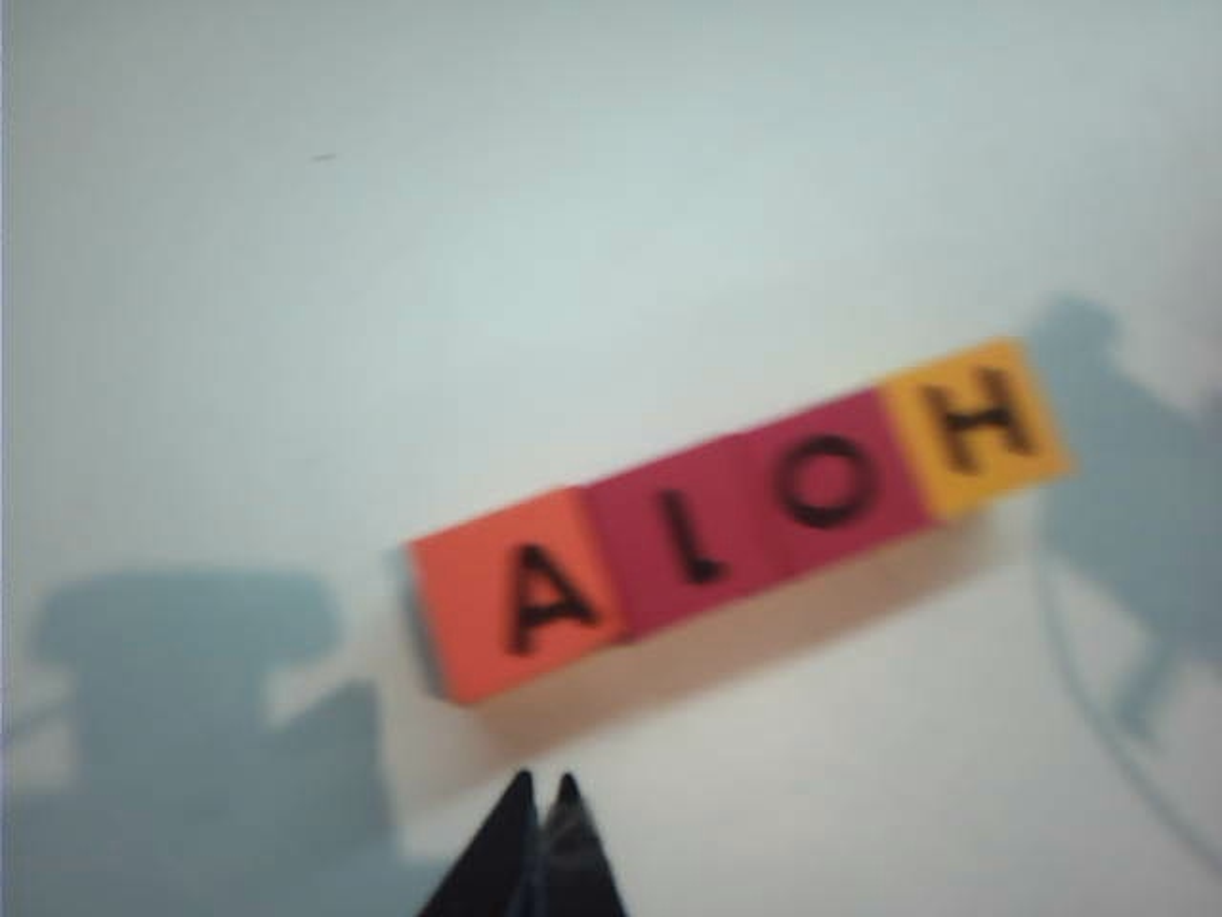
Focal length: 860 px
Q1. Tell me how wide the pink block at (676, 520) is.
A1. 2 inches.

Q2. Jaw opening for the yellow block at (969, 415)?
[A] 4 inches
[B] 2 inches
[C] 6 inches
[D] 3 inches
A2. [B] 2 inches

Q3. Find the true width of the orange block at (516, 581).
A3. 2 inches.

Q4. Taking depth into account, what's the distance between the pink block at (676, 520) and the orange block at (516, 581)?
[A] 3 inches
[B] 2 inches
A4. [B] 2 inches

